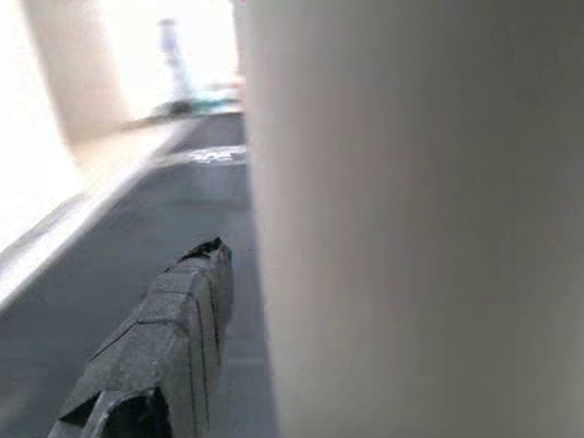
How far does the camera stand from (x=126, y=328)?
0.231 ft

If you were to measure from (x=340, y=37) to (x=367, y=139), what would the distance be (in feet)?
0.036

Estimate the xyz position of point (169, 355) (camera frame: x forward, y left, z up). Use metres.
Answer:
(0.065, 0.018, -0.020)

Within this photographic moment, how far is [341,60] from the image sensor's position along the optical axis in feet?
0.151

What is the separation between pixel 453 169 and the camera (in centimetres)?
4.7

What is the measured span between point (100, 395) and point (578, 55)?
2.72 inches

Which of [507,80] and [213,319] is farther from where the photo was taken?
[213,319]

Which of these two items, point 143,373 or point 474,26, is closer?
point 474,26

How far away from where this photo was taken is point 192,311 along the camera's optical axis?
7.4 centimetres

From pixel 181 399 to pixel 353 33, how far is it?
0.056 meters

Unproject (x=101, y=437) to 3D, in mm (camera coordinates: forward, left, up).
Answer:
(57, 24, -28)

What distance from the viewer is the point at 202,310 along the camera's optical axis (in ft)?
0.259

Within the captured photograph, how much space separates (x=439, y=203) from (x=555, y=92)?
16mm

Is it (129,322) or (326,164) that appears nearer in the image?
(326,164)

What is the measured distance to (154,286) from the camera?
80 millimetres

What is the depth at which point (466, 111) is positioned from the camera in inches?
1.74

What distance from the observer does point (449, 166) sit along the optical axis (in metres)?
0.047

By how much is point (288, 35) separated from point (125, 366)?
5.0cm

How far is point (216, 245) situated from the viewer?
0.098 metres

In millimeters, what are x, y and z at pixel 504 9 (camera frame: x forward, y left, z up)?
(41, -20, 19)
